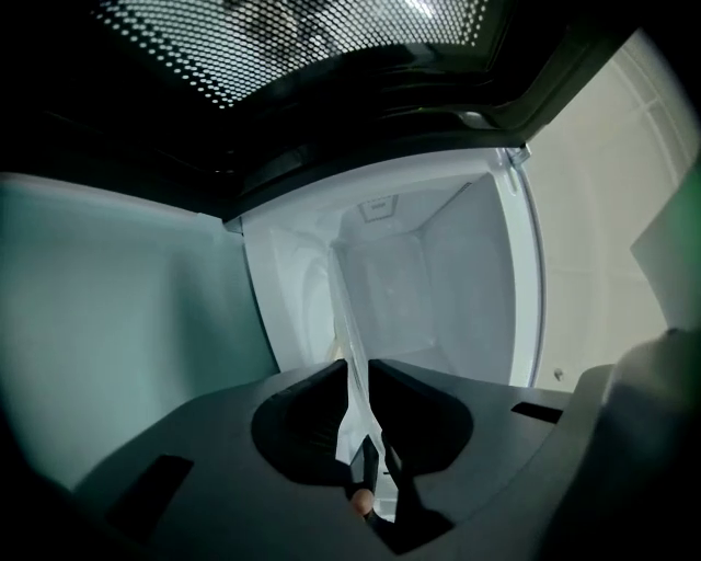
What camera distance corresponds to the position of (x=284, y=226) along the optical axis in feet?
0.42

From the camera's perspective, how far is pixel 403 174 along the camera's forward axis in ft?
0.32

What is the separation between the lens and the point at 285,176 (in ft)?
0.28

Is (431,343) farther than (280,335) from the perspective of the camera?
Yes

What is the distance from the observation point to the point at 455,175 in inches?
3.68

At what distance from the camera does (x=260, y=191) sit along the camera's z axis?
89mm

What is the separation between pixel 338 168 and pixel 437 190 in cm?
9.0

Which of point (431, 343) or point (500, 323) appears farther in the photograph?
point (431, 343)

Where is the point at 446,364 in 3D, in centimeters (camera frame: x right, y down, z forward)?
(19.3, 18.1, 30.0)

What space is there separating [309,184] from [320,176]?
0.046 ft

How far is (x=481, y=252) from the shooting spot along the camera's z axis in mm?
134

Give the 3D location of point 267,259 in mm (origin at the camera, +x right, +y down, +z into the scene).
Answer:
(-70, -16, 123)

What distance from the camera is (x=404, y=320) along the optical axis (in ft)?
1.21

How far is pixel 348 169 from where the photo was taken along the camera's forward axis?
0.302ft

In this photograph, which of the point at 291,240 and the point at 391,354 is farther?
the point at 391,354

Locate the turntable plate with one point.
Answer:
[340,307]

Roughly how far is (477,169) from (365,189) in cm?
8.1

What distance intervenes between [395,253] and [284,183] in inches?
11.75
